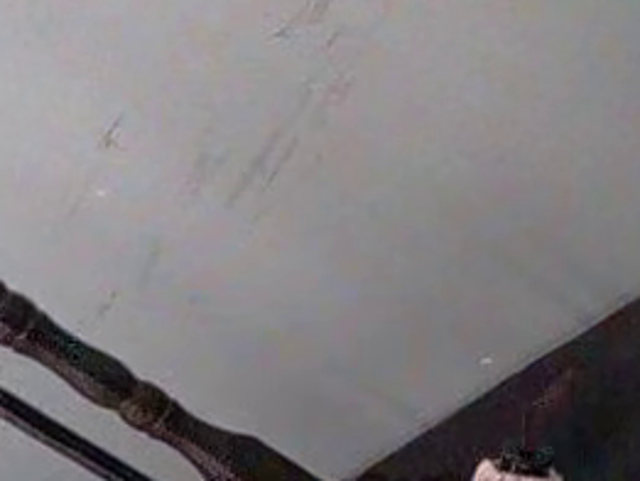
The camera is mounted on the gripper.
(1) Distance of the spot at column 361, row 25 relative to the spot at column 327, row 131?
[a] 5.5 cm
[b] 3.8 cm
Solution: a
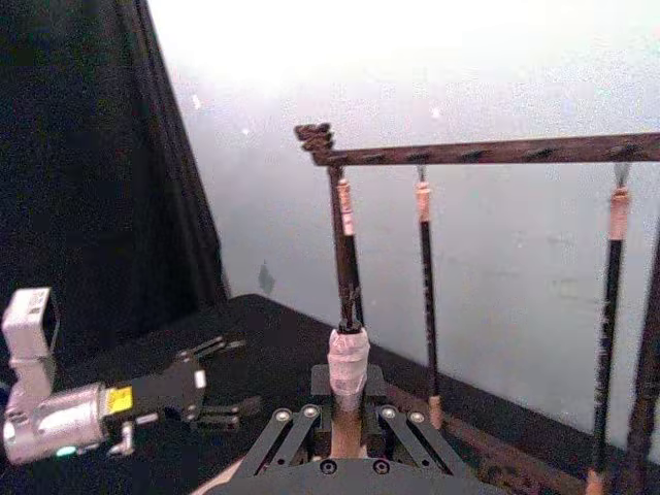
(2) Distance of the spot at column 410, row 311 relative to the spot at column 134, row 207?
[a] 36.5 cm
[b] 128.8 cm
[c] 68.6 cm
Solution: c
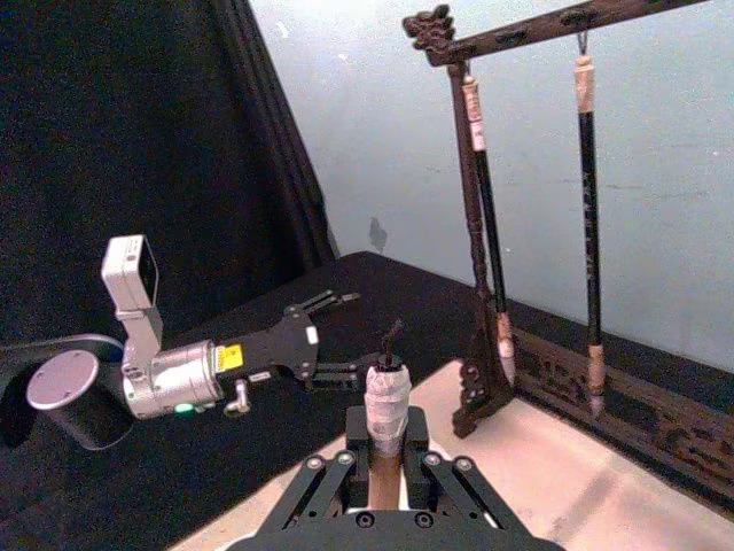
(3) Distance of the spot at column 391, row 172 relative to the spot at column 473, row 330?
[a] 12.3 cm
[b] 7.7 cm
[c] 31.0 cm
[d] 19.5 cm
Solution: c
